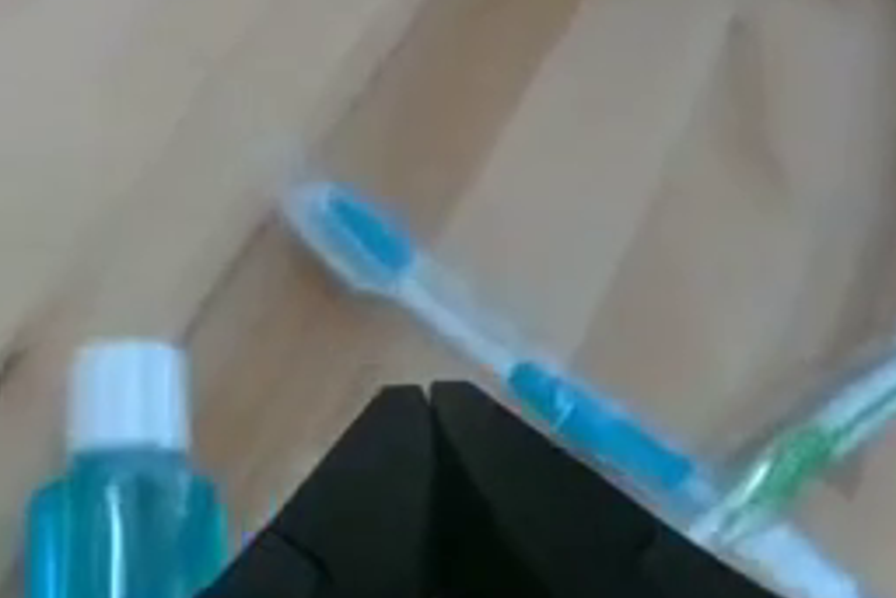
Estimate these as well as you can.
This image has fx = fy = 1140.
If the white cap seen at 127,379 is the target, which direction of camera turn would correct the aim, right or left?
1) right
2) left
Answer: 2
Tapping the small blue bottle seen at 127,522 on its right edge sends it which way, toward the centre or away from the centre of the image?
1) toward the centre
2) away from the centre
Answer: 2
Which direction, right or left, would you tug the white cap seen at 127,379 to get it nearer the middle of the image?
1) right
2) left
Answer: 1
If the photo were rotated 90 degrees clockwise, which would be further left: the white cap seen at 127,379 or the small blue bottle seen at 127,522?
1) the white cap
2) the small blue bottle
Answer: 2
